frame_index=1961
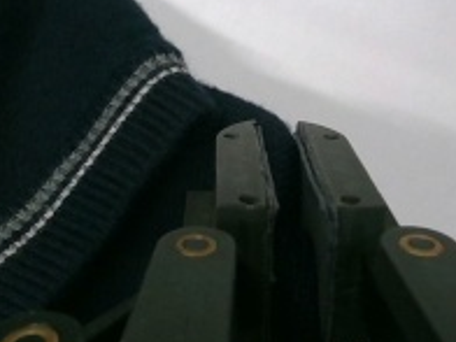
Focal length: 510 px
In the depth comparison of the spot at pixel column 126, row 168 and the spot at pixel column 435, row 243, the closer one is the spot at pixel column 435, row 243.
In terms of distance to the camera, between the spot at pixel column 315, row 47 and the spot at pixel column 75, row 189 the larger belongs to the spot at pixel column 315, row 47.
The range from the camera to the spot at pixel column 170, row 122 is 11 cm.
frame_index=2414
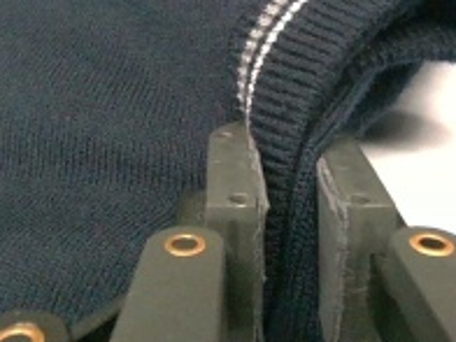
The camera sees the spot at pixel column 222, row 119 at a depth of 10 cm.
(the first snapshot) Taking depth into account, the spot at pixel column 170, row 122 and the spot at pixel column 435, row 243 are 6 cm apart.
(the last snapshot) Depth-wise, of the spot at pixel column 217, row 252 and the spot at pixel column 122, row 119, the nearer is the spot at pixel column 217, row 252.
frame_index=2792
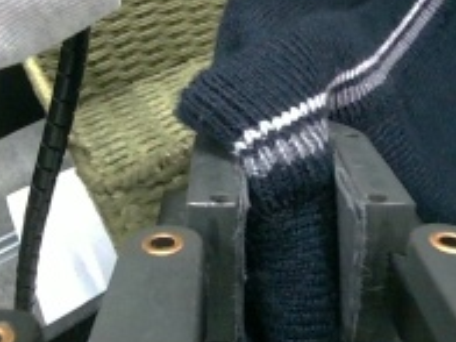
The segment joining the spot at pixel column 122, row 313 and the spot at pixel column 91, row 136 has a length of 38 cm.
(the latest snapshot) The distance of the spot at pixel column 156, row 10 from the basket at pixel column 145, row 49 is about 4 cm.
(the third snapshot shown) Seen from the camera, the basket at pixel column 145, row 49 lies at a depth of 46 cm.
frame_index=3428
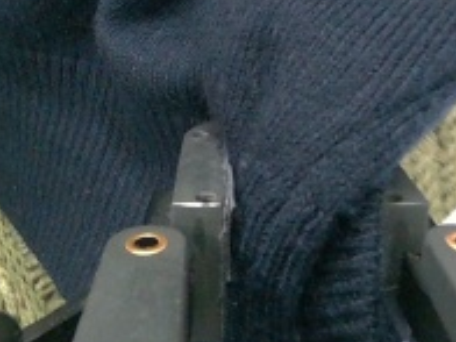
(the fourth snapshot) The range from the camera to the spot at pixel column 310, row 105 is 8 cm.
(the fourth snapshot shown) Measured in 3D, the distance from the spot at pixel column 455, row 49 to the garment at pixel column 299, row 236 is 4 cm.
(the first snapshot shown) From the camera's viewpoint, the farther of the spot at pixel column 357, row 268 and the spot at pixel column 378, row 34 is the spot at pixel column 378, row 34.
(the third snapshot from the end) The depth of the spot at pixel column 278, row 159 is 9 cm.
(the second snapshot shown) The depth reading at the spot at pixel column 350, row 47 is 9 cm.
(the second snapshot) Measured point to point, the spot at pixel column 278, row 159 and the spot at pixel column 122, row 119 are 4 cm apart.
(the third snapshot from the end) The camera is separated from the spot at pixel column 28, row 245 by 10 cm.
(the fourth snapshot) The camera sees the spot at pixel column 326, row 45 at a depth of 8 cm.
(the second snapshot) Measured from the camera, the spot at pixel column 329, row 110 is 9 cm away.
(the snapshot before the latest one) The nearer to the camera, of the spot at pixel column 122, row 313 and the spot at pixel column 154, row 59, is the spot at pixel column 122, row 313.
